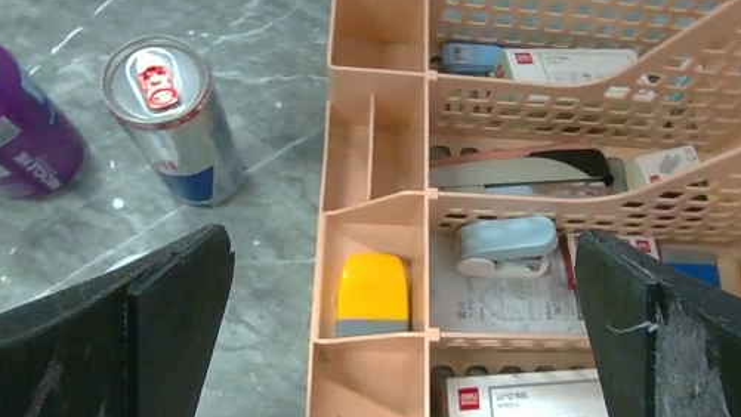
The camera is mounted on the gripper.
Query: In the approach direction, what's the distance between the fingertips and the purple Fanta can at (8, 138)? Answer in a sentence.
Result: The forward distance from the fingertips along the approach axis to the purple Fanta can at (8, 138) is 0.132 m.
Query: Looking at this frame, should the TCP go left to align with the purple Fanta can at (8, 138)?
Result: yes
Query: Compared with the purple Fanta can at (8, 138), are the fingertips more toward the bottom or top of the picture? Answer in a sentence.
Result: The fingertips are nearer the bottom of the picture than the purple Fanta can at (8, 138).
